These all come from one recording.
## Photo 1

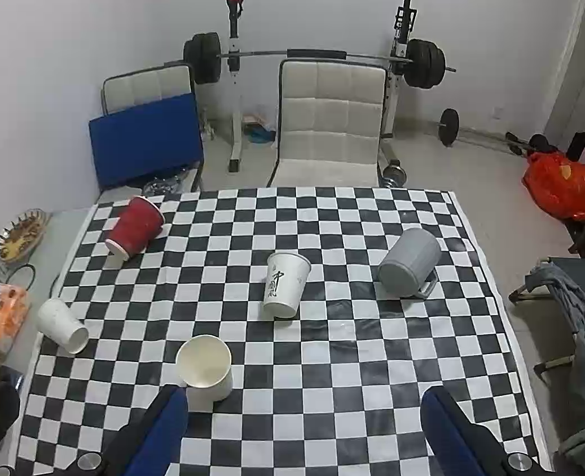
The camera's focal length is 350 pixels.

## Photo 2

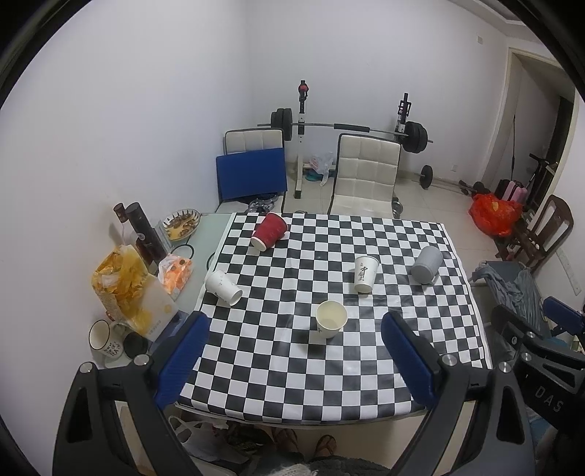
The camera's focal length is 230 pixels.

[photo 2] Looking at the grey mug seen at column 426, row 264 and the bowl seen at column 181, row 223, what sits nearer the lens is the grey mug.
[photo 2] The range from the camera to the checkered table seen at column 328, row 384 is 0.46 metres.
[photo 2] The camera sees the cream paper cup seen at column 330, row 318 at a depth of 0.50 metres.
